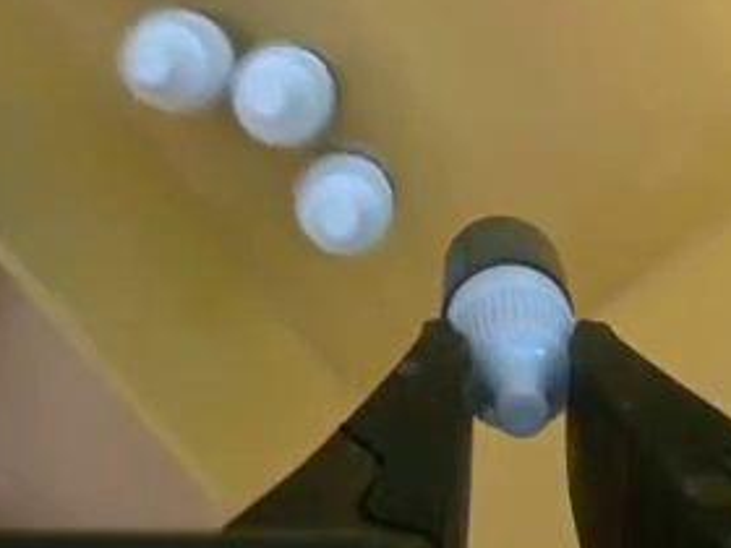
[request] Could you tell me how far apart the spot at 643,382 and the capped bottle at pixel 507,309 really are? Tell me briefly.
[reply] approx 21mm
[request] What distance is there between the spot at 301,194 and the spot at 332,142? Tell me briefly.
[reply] 41mm or so.
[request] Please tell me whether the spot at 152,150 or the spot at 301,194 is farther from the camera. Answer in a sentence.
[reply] The spot at 152,150, it's more distant.
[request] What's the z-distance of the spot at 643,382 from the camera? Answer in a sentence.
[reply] It's about 86mm away.
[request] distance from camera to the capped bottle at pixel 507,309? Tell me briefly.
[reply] Approximately 103mm.
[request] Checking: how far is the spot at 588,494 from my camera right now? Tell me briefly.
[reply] Maybe 90mm.
